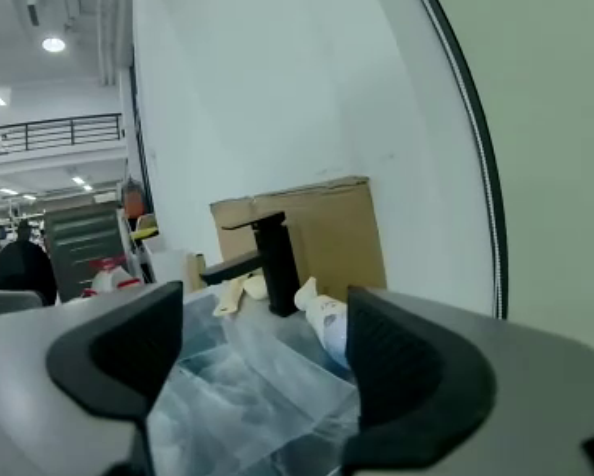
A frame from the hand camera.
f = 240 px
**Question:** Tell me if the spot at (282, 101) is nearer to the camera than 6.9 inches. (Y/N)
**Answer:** N

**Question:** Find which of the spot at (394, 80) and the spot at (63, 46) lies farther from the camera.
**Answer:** The spot at (63, 46)

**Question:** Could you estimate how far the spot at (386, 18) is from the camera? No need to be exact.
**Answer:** 8 inches

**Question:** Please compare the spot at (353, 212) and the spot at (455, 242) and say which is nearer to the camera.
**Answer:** The spot at (455, 242)

